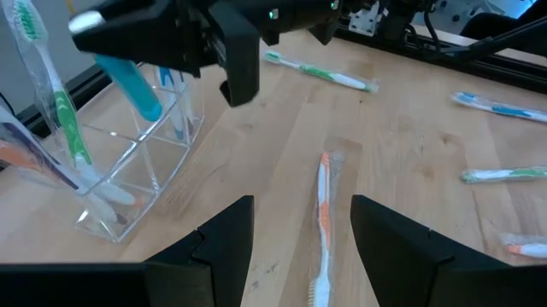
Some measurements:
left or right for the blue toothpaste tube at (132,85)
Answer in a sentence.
Horizontally, the blue toothpaste tube at (132,85) is offset from the gripper to the left.
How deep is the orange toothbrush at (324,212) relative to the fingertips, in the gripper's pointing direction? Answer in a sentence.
Moving straight along its axis, the tool tip reaches the level of the orange toothbrush at (324,212) after 5.9 in.
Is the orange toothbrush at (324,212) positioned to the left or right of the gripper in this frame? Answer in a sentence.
Horizontally, the orange toothbrush at (324,212) is offset from the gripper to the right.
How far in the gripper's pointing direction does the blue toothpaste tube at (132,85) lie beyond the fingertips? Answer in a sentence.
Measured along the approach axis, the fingertips are short of the blue toothpaste tube at (132,85) by 4.7 in.
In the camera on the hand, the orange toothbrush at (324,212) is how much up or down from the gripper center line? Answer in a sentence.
From the hand camera's perspective, the orange toothbrush at (324,212) is offset from the gripper centerline by 3.7 in down.
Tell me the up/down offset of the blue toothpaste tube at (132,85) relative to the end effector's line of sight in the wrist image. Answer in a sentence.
The up/down move of the end effector in its own frame that lines it up with the blue toothpaste tube at (132,85) is 1.4 in up.
